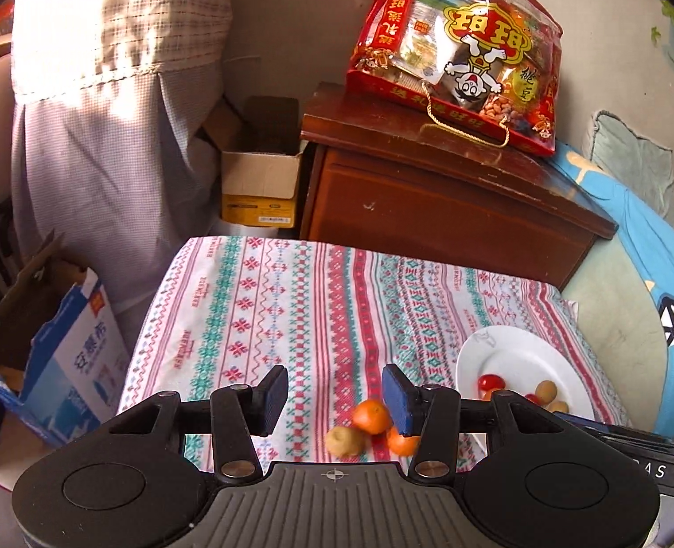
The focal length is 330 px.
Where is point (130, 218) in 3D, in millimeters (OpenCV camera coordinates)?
(-310, -88, 423)

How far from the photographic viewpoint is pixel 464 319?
1.236ft

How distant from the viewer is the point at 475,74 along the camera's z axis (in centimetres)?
43.7

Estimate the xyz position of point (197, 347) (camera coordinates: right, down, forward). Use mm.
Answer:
(-125, 64, 272)

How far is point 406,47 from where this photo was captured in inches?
17.28

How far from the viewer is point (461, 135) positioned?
459 mm

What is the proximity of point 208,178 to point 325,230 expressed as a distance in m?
0.220

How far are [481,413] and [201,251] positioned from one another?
1.123ft

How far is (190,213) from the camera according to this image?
50.2 centimetres

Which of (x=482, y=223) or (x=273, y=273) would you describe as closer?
(x=273, y=273)

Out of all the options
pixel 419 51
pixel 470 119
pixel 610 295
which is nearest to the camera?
pixel 610 295

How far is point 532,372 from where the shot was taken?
330 millimetres

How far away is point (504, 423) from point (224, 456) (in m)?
0.069

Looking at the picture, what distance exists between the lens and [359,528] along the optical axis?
1.68 inches

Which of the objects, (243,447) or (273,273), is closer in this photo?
(243,447)

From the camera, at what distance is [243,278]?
349 mm

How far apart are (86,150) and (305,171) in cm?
34.8

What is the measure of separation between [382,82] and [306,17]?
28.4 cm

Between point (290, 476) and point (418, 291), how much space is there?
353 mm

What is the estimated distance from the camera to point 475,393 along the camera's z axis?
0.286m

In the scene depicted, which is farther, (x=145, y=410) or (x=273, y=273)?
(x=273, y=273)

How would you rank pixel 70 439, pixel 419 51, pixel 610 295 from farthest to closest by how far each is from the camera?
1. pixel 419 51
2. pixel 610 295
3. pixel 70 439

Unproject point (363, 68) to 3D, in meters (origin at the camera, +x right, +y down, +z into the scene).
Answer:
(0.042, -0.334, 0.460)
